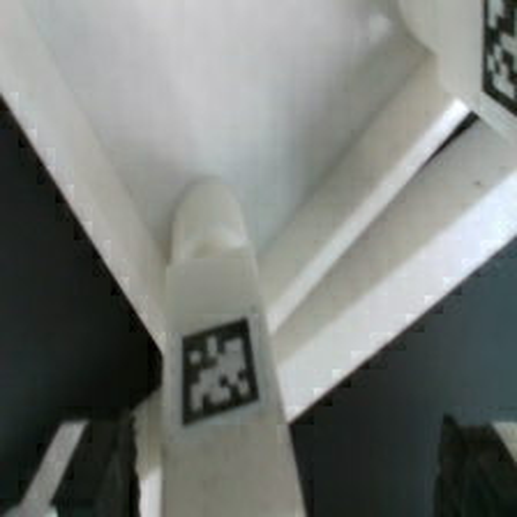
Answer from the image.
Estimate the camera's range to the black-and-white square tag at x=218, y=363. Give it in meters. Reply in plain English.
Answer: About 0.102 metres.
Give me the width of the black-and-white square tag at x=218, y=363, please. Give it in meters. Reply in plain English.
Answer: My estimate is 0.020 metres.
